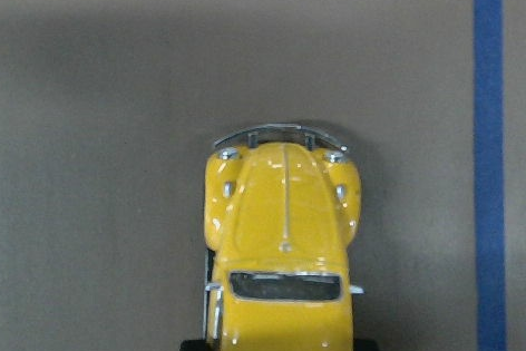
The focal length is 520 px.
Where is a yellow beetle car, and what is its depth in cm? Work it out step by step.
Pixel: (281, 207)
Edge pixels: (206, 285), (349, 285)
Apparent size = 349 − 206 = 143 px
True size ≈ 4.0 cm
Depth = focal length × true size / apparent size = 520 × 4.0 / 143 = 14.5 cm
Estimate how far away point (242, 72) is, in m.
0.18
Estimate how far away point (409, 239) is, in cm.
18.3
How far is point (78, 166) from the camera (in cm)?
18.3
